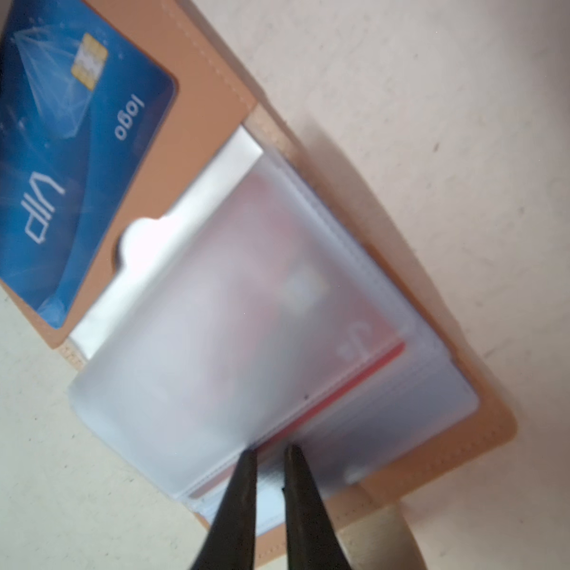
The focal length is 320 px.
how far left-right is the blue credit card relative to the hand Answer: left 5.9 centimeters
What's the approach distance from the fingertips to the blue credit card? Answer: 4.0 centimeters
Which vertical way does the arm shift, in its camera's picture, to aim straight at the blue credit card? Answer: up
